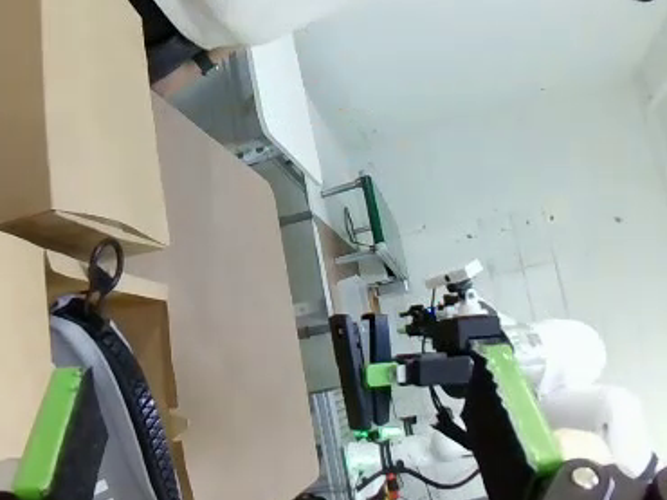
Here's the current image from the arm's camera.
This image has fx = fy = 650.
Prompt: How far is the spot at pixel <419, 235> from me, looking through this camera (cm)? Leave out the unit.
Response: 389.8

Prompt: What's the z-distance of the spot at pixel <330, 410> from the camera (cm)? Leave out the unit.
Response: 224.6

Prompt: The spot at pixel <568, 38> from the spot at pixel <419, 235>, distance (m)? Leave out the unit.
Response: 1.443

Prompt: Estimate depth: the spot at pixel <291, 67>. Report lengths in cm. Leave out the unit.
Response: 185.2

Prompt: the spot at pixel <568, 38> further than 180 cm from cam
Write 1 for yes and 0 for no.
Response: 1

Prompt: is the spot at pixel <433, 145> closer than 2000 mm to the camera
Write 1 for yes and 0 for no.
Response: 0

